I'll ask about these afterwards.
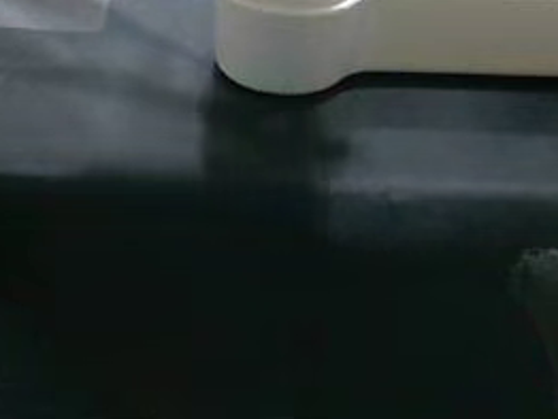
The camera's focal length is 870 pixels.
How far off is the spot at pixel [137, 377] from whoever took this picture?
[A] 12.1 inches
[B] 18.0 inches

[A] 12.1 inches

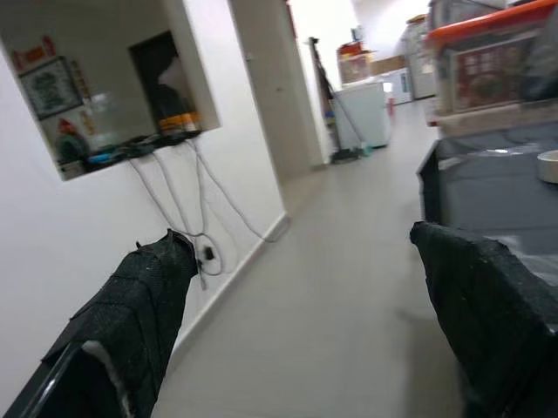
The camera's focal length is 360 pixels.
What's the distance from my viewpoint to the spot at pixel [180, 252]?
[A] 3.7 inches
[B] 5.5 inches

[A] 3.7 inches

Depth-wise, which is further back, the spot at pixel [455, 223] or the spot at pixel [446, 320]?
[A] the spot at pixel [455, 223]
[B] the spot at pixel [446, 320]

[A] the spot at pixel [455, 223]

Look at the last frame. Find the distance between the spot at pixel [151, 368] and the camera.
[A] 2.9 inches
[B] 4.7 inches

[A] 2.9 inches

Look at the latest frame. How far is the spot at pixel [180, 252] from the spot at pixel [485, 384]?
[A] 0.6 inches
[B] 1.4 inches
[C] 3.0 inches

[C] 3.0 inches

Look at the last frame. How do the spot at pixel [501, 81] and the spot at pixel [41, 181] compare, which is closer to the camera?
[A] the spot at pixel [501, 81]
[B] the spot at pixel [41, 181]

[B] the spot at pixel [41, 181]

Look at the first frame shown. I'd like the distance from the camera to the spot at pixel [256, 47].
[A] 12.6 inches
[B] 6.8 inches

[A] 12.6 inches

